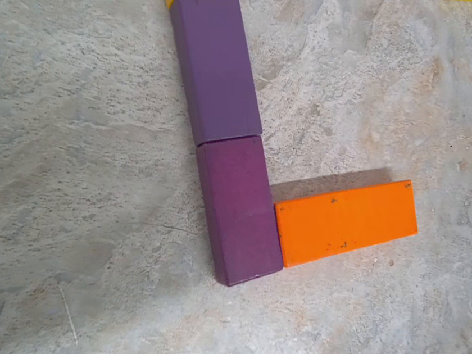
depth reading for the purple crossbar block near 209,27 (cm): 16.1
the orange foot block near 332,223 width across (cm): 2.7
